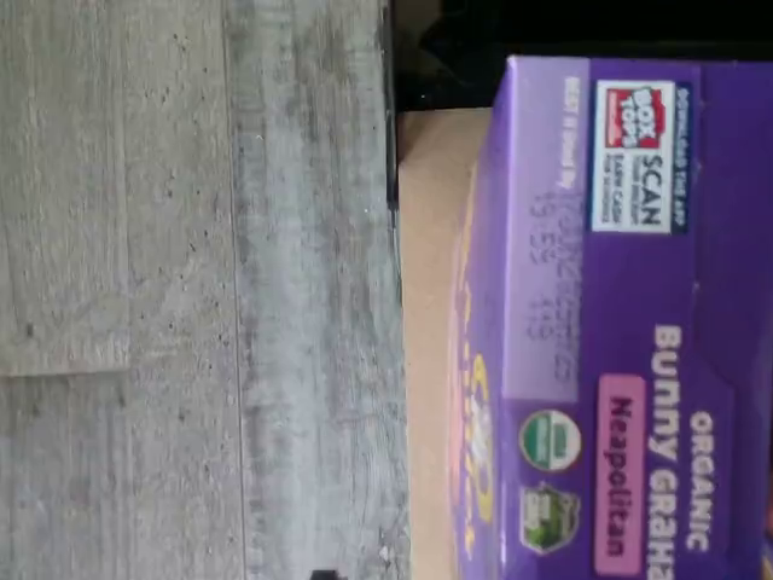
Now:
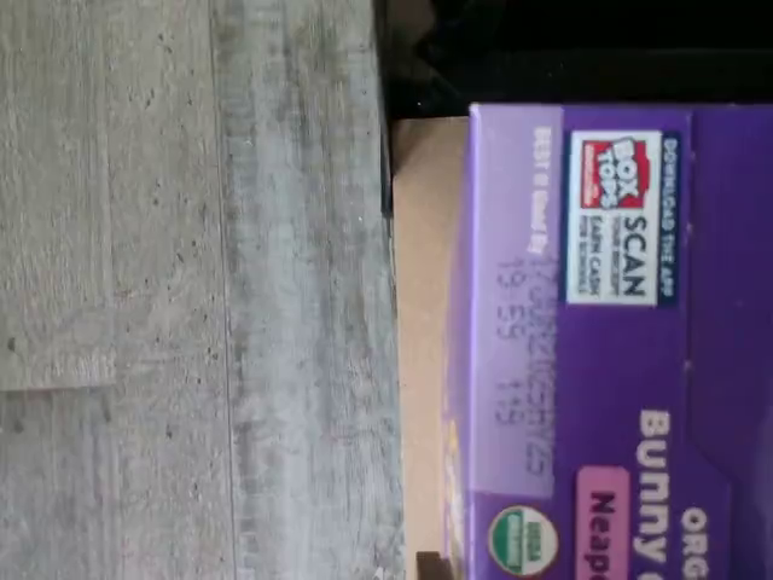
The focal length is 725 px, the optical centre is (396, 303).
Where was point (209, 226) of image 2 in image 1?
[220, 217]
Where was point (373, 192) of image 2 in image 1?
[379, 184]
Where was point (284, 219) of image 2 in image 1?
[293, 210]
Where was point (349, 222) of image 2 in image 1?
[355, 214]
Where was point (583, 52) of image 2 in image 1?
[579, 43]
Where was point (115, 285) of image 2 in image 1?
[130, 274]
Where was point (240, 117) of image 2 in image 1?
[251, 113]
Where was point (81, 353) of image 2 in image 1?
[97, 339]
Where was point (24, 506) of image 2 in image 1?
[40, 487]
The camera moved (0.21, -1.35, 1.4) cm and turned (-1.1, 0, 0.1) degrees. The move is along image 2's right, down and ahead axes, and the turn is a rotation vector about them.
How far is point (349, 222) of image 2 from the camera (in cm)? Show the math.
Match in image 1: (355, 214)
Lens distortion: small
Without the rotation = (355, 214) rotated by (1.1, 0, -0.1) degrees = (355, 200)
Parallax in y = 200 − 222 = -22 px
Pixels from centre = 200 − 303 = -103 px
Depth = (focal length × move down − pixels from centre × move ahead) ÷ parallax = (725 × (-1.35) − (-103) × 1.4) ÷ (-22) = (-978.75 − (-144.2)) ÷ (-22) = -834.55 ÷ (-22) = 37.9 cm
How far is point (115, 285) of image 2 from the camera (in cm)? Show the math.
Match in image 1: (130, 274)
Lens distortion: small
Without the rotation = (130, 274) rotated by (1.1, 0, -0.1) degrees = (130, 261)
Parallax in y = 261 − 285 = -24 px
Pixels from centre = 261 − 303 = -42 px
Depth = (focal length × move down − pixels from centre × move ahead) ÷ parallax = (725 × (-1.35) − (-42) × 1.4) ÷ (-24) = (-978.75 − (-58.8)) ÷ (-24) = -919.95 ÷ (-24) = 38.3 cm
